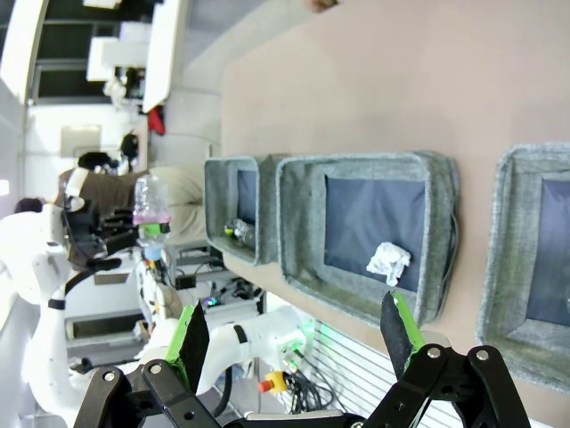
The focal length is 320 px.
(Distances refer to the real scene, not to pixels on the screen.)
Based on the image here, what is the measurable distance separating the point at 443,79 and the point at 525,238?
0.741ft

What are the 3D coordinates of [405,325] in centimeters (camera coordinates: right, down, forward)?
(4.6, 3.9, 11.2)

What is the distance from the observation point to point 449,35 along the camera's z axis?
0.34 m

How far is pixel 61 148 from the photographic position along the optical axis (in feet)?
15.71

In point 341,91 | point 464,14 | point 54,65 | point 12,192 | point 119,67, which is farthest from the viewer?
point 54,65

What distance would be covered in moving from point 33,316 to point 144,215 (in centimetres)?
537.7

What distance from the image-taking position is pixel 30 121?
4383mm

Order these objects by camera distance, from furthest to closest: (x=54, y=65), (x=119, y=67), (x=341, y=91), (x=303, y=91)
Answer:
(x=54, y=65)
(x=119, y=67)
(x=303, y=91)
(x=341, y=91)

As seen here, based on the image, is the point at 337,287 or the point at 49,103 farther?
the point at 49,103

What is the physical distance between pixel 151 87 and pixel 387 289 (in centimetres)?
205.6

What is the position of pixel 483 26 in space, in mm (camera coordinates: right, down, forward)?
(251, -243, 299)

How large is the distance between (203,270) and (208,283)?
9.26 inches

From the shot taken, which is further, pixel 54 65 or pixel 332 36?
pixel 54 65

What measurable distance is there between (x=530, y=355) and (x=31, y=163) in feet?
21.28

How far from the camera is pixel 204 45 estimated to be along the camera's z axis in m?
3.22

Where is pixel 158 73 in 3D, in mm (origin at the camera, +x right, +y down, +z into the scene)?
(-790, -935, 1830)

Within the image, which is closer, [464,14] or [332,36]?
[464,14]

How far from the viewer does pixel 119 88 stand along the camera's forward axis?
11.872ft

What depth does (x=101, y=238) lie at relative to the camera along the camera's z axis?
1.732 feet

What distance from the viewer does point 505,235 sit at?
0.953ft

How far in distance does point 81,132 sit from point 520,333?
6270 mm

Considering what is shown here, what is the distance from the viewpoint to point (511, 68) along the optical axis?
0.929 ft

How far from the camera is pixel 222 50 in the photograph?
2.86 metres
